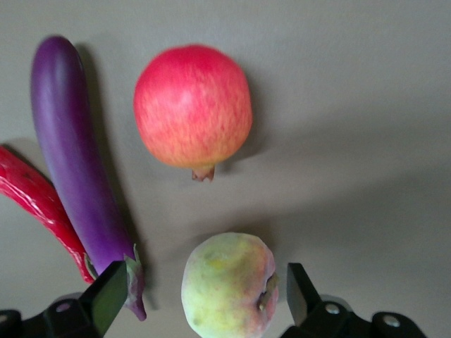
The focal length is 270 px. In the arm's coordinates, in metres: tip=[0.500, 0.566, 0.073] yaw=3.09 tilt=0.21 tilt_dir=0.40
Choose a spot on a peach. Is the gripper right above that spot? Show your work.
Peach: pixel (229, 285)
Spot straight below the gripper: (218, 249)
Error right in the image ~ 0.010 m
Error up in the image ~ -0.018 m
Image right, in the arm's axes = (cos(yaw), sin(yaw)) = (cos(3.09), sin(3.09)) = (-0.999, 0.052)
Image up, in the arm's axes = (-sin(yaw), cos(yaw)) = (-0.052, -0.999)
Move = error right * image right + error up * image up = 0.010 * (-0.999, 0.052) + (-0.018) * (-0.052, -0.999) = (-0.009, 0.019) m
Goal = tip + move = (0.500, 0.566) + (-0.009, 0.019) = (0.491, 0.585) m
Distance to move = sqrt((-0.009)**2 + 0.019**2) = 0.021 m
Lined up (within 0.02 m)? 0.021 >= 0.02, so no
